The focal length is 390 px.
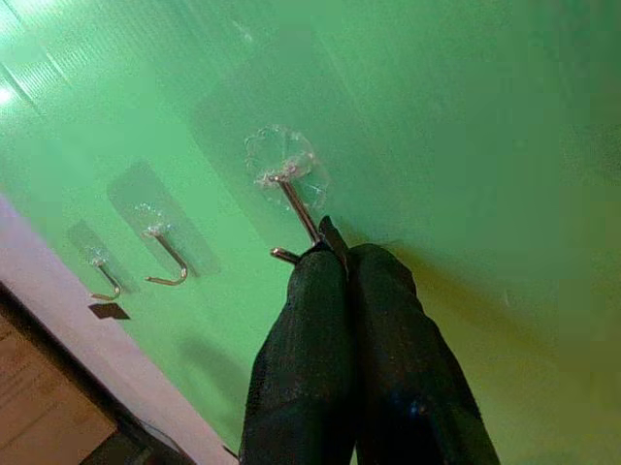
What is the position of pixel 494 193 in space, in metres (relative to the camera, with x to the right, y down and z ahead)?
(0.036, -0.007, 0.076)

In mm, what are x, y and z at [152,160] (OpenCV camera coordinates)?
(-57, -24, 141)

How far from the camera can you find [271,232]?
123mm

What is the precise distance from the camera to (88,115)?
0.150 metres

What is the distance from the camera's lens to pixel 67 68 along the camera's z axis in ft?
0.456

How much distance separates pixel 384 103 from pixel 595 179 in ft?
0.129

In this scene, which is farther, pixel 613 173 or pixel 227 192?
pixel 227 192

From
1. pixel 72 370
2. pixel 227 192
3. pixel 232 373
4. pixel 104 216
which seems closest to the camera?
pixel 227 192

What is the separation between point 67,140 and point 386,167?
15.5 cm

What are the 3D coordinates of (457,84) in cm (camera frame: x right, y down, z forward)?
(2.6, -2.5, 6.9)

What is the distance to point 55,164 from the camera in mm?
198

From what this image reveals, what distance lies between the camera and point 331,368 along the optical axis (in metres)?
0.060

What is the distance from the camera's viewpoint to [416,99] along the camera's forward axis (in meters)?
0.075

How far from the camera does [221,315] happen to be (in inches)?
7.23

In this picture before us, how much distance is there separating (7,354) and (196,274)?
715 mm

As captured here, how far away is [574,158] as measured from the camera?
0.065m

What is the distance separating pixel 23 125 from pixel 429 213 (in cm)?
20.5

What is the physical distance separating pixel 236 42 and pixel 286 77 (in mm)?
15

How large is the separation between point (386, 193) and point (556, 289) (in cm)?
4.0

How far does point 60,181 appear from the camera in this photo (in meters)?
0.207

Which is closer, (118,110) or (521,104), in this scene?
(521,104)

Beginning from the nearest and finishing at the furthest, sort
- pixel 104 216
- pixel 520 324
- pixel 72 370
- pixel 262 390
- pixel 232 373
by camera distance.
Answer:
pixel 262 390, pixel 520 324, pixel 104 216, pixel 232 373, pixel 72 370

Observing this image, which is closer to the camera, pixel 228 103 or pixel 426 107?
pixel 426 107
